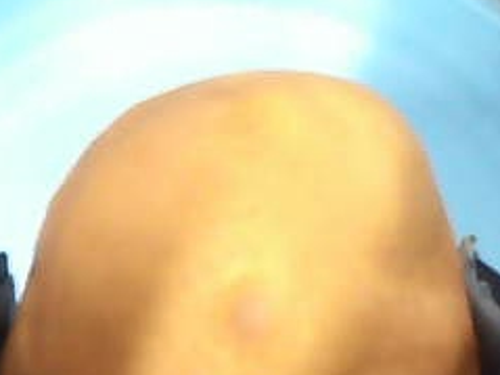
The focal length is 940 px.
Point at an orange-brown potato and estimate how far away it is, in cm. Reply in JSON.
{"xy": [243, 336], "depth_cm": 8.7}
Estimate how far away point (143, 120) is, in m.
0.109
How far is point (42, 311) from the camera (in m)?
0.099
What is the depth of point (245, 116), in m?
0.104
